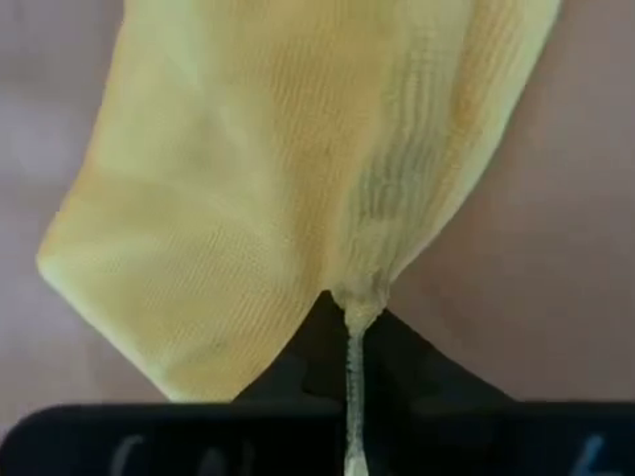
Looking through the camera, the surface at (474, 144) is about 10.5 cm away.
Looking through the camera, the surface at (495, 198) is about 10.3 cm away.
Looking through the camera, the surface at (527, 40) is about 9.9 cm away.
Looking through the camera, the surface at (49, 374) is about 20.0 cm away.
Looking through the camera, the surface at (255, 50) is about 13.2 cm away.
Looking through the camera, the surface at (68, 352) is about 19.2 cm away.
